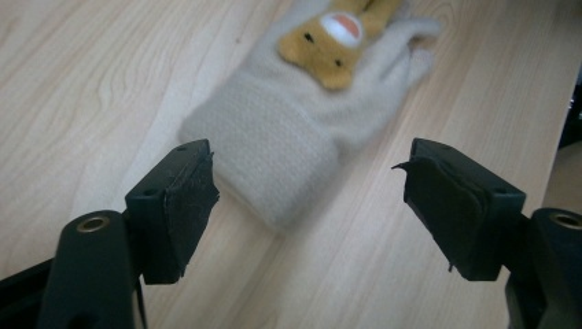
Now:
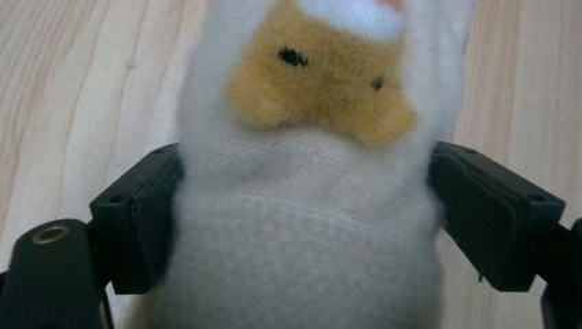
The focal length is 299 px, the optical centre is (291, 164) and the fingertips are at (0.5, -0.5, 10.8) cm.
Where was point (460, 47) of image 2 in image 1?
[411, 80]
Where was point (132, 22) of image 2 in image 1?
[244, 18]
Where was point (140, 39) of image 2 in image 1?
[247, 27]
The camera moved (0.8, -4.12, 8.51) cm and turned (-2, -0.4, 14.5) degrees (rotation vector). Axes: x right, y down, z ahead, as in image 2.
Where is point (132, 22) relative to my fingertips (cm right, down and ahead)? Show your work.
Same point in image 1: (244, 18)
Lens distortion: small
Corrected for the turn = (244, 18) rotated by (2, 0.4, -14.5) degrees = (208, 22)
Disparity in x = 208 - 132 = 76 px
Pixels from centre = 208 - 291 = -83 px
Depth = (focal length * move right - pixels from centre * move ahead) / disparity = (299 * 0.8 - (-83) * 8.51) / 76 = (239.2 - (-706.33)) / 76 = 945.53 / 76 = 12.4 cm
Right of the camera ≈ -6.7 cm
Down from the camera ≈ -6.0 cm
Offset = (right, down, depth) - fingertips = (-6.7, -6.0, 12.4) - (0.5, -0.5, 10.8) = (-7.2, -5.5, 1.6) cm
Between the fingers? no
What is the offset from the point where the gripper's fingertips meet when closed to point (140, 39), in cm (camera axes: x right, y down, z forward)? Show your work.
Same point in image 1: (247, 27)
Lens distortion: small
Corrected for the turn = (247, 27) rotated by (2, 0.4, -14.5) degrees = (214, 30)
Disparity in x = 214 - 140 = 74 px
Pixels from centre = 214 - 291 = -77 px
Depth = (focal length * move right - pixels from centre * move ahead) / disparity = (299 * 0.8 - (-77) * 8.51) / 74 = (239.2 - (-655.27)) / 74 = 894.47 / 74 = 12.1 cm
Right of the camera = (x - centre x) * depth / focal length = (140 - 291) * 12.1 / 299 = -6.1 cm
Down from the camera = (y - centre y) * depth / focal length = (39 - 164) * 12.1 / 299 = -5.1 cm
Offset = (right, down, depth) - fingertips = (-6.1, -5.1, 12.1) - (0.5, -0.5, 10.8) = (-6.6, -4.6, 1.3) cm
Between the fingers? no
